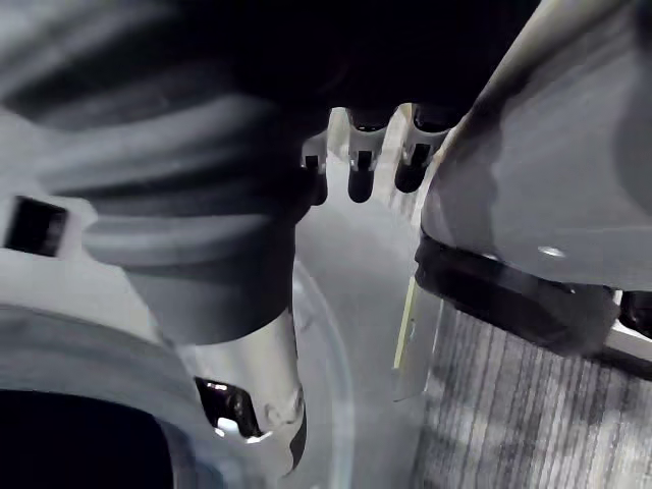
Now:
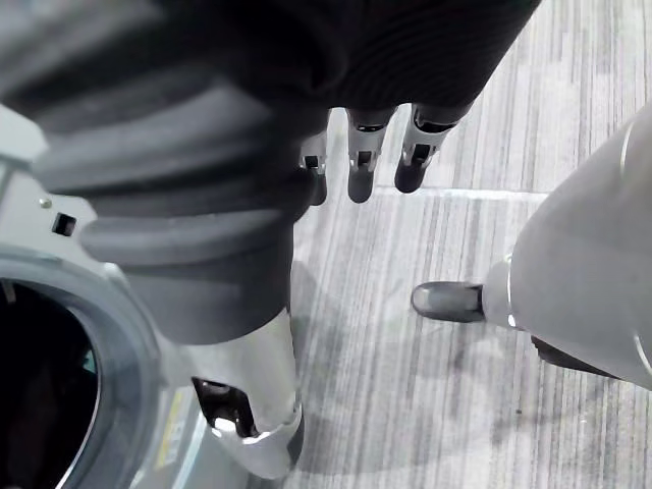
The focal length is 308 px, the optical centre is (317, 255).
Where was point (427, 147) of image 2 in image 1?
on the gripper
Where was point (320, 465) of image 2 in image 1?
out of view
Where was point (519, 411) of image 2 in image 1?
out of view
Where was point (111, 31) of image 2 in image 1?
on the gripper
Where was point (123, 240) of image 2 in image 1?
on the gripper
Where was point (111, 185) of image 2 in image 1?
on the gripper
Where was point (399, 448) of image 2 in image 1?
out of view
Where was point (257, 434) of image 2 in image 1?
on the gripper
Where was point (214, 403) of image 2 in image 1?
on the gripper
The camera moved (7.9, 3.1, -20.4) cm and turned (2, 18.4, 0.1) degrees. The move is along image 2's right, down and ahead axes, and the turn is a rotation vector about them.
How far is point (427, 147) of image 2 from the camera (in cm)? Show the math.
Match in image 1: it moves with the camera, so can't triangulate
Depth: about 14.4 cm
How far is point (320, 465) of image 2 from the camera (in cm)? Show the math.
Match in image 1: out of view, so can't triangulate
Depth: about 53.7 cm
